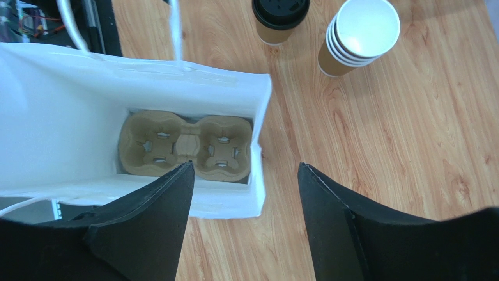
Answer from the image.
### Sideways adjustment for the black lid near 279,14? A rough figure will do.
From here, 5 centimeters right.

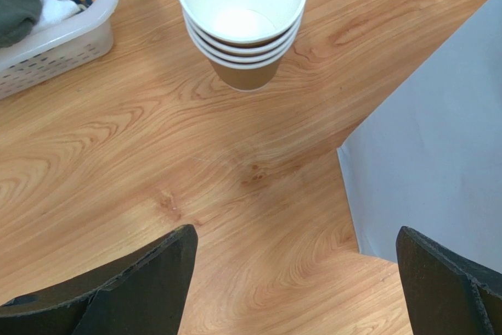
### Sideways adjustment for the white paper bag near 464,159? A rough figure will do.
From here, 7 centimeters right.

